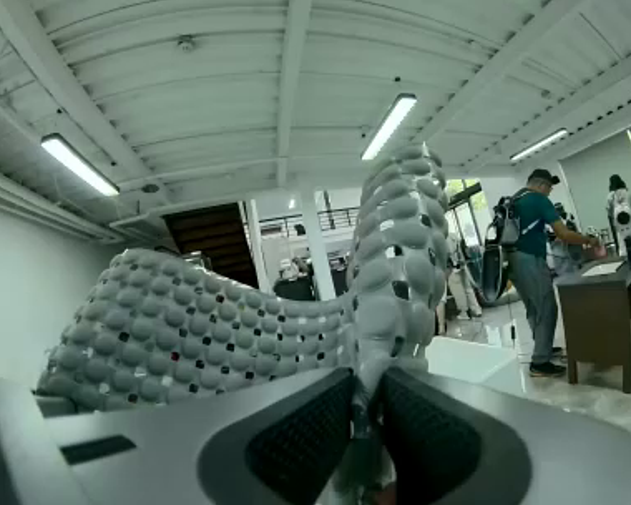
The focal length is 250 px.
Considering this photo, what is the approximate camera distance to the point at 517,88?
2.05 metres

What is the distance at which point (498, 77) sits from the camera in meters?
1.69

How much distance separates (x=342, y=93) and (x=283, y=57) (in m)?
0.85

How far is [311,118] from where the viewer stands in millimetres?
2575

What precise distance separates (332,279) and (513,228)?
2.79m

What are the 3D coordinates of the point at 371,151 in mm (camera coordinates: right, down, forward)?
(633, -1206, 2805)

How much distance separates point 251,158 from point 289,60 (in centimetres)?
172.7

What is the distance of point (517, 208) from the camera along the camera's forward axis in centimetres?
149.6

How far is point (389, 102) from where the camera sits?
94.28 inches

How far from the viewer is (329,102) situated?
2.33m

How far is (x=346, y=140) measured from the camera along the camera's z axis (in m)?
3.11

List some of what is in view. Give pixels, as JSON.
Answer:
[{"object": "mat", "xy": [384, 241]}]

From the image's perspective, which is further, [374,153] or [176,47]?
[374,153]

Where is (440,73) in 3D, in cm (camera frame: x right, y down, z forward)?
(115.8, -178.3, 193.1)

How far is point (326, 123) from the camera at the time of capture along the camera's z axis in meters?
2.71

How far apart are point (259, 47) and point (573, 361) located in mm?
3280

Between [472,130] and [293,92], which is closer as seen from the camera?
[293,92]

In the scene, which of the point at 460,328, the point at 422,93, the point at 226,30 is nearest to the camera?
the point at 226,30
